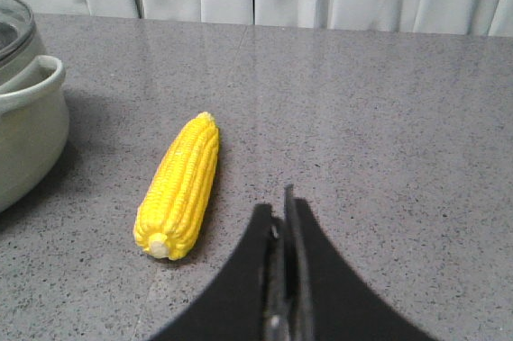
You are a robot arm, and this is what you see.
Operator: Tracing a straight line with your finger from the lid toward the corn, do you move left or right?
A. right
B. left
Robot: A
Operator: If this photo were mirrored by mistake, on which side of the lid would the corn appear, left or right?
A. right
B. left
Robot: B
